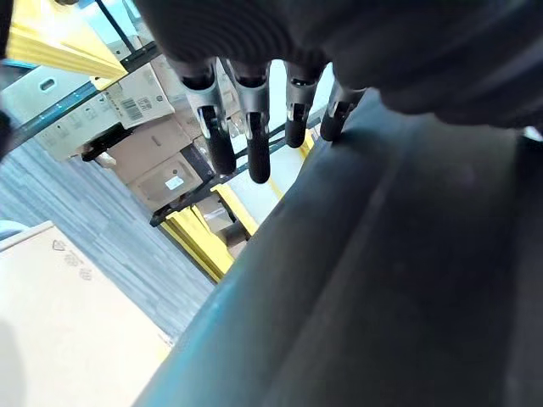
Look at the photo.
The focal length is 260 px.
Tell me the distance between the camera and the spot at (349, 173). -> It's about 10.8 centimetres away.
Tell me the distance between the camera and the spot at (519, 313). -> It's about 6.1 centimetres away.
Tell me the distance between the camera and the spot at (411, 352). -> It's about 6.1 centimetres away.
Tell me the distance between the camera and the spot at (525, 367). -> It's about 5.5 centimetres away.
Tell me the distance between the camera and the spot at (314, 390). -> It's about 6.3 centimetres away.
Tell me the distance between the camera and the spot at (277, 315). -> It's about 7.9 centimetres away.
